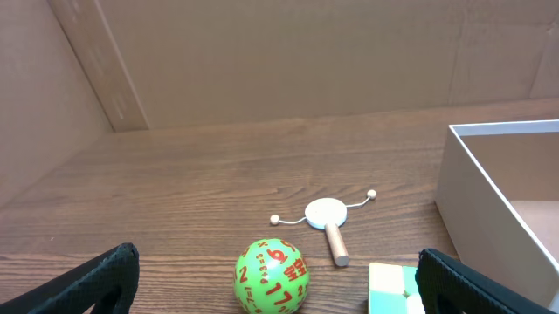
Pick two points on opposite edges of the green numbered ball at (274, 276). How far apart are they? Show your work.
Actual span ≈ 6.2 cm
Edge pixels: (234, 276), (309, 276)
Span in the image = 309 − 234 = 75 px
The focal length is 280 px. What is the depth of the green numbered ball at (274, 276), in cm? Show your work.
Depth = focal length × actual span ÷ span in the image = 280 × 6.2 ÷ 75 = 23.1 cm
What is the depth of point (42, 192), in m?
0.494
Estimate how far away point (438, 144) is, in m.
0.454
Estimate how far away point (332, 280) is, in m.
0.273
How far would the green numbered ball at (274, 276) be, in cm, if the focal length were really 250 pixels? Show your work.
Depth = focal length × actual span ÷ span in the image = 250 × 6.2 ÷ 75 = 20.7 cm
